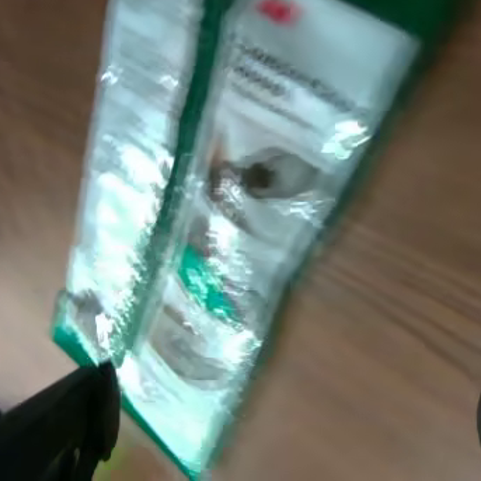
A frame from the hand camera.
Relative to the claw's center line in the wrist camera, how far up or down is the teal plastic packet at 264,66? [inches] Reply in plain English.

Moving 2.1in up aligns it.

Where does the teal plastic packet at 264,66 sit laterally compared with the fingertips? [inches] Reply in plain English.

My estimate is 0.4in left.

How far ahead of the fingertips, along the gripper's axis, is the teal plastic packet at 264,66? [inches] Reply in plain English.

4.5in forward.

